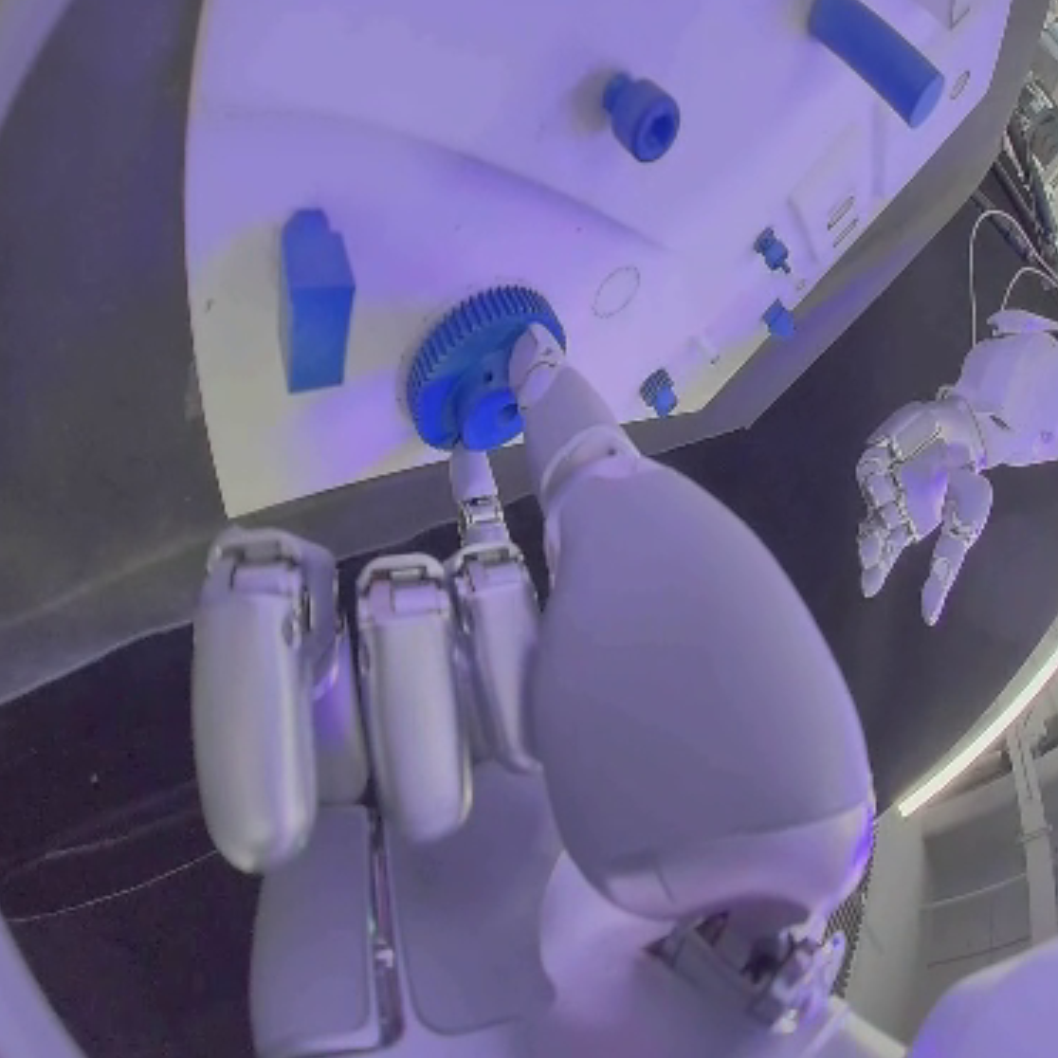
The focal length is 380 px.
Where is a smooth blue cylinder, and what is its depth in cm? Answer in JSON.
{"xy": [317, 288], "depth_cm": 5.2}
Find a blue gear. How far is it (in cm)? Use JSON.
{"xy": [459, 391], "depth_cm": 11.8}
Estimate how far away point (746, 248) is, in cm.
17.7
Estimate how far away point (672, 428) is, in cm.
38.6
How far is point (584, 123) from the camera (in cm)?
6.8
